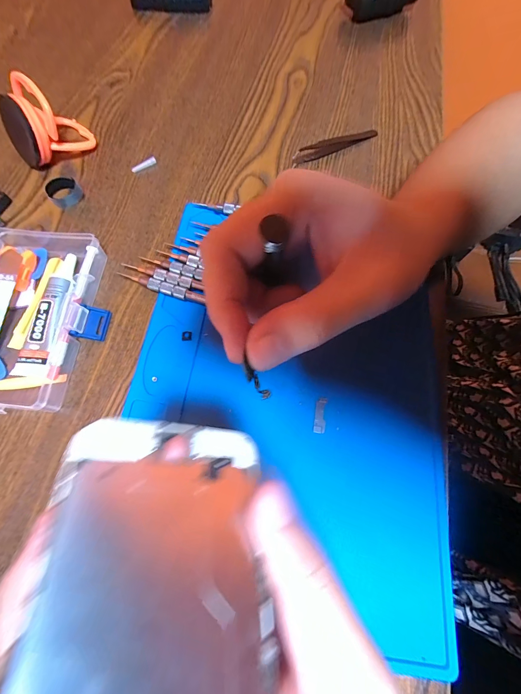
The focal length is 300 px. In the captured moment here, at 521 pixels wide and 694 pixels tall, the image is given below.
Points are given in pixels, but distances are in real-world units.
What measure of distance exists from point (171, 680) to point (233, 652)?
0.02m

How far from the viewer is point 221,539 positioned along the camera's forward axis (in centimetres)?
9.6

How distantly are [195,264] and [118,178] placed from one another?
0.476ft

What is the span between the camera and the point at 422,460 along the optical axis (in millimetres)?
214

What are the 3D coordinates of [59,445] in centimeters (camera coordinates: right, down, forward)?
(-14.2, 7.0, 21.0)

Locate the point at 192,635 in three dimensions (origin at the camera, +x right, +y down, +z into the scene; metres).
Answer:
(-0.018, 0.077, 0.080)

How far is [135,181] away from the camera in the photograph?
11.95 inches

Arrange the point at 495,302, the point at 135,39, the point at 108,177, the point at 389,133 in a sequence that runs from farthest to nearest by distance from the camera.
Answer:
the point at 495,302
the point at 135,39
the point at 389,133
the point at 108,177

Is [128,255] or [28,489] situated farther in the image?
[128,255]

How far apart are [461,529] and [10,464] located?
0.45 metres

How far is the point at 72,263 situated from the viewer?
250 mm

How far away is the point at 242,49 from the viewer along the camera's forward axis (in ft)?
1.26

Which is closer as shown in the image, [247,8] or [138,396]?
[138,396]

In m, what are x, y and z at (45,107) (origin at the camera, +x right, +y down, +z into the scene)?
(-0.192, -0.215, 0.266)

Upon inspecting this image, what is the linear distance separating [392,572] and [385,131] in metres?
0.42

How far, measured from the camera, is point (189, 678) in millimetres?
74

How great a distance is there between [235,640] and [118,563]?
3.9cm

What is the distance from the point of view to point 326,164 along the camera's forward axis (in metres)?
0.32

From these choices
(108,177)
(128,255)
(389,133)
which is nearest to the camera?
(128,255)

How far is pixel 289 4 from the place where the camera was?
440mm

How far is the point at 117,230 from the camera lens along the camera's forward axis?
28.0cm

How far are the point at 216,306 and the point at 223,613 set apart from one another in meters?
0.10

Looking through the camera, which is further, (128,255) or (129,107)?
(129,107)
